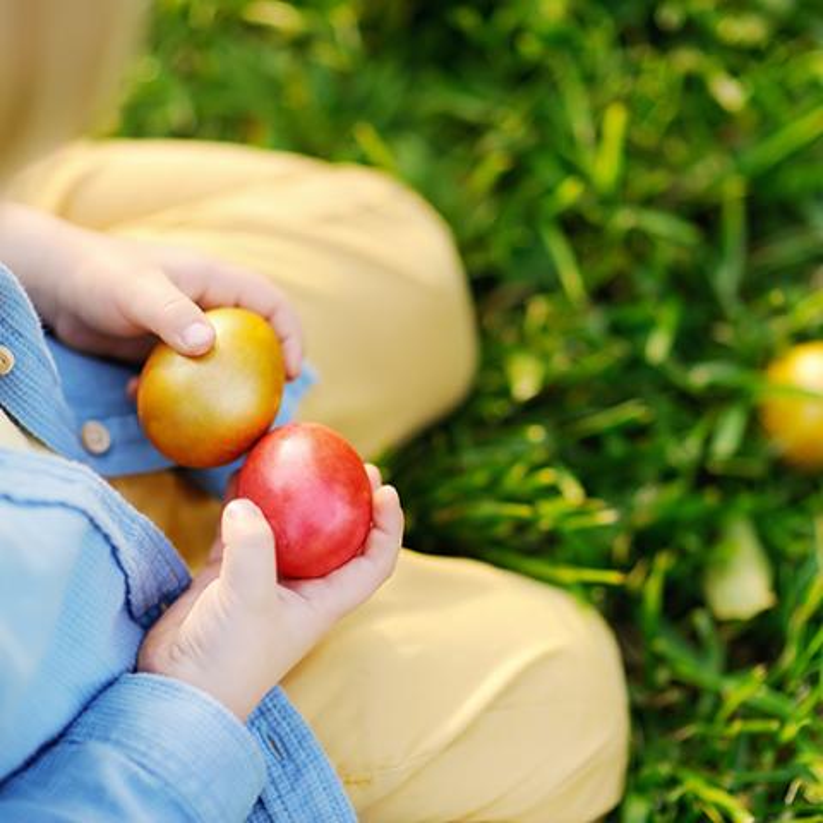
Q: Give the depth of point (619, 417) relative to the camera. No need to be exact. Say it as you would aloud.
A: eighty-four centimetres
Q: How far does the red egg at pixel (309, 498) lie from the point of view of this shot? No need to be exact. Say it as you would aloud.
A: sixty-six centimetres
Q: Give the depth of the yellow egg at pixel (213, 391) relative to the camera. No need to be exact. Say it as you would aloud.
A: sixty-seven centimetres
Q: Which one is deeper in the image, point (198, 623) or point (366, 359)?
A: point (366, 359)
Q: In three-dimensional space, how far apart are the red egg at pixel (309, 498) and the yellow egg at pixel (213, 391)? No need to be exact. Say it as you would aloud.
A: five centimetres
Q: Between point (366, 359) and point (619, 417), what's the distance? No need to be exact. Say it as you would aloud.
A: eleven centimetres
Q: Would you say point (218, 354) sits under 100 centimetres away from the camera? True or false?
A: true
